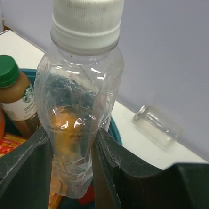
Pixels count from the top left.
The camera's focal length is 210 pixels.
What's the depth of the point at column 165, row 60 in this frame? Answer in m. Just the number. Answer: 0.514
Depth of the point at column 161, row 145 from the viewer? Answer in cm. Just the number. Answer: 62.9
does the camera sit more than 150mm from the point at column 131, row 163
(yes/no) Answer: no
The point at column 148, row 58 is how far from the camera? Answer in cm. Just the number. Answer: 53.4
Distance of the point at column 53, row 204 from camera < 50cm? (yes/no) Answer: yes
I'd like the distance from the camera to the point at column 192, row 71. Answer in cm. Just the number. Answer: 50.1
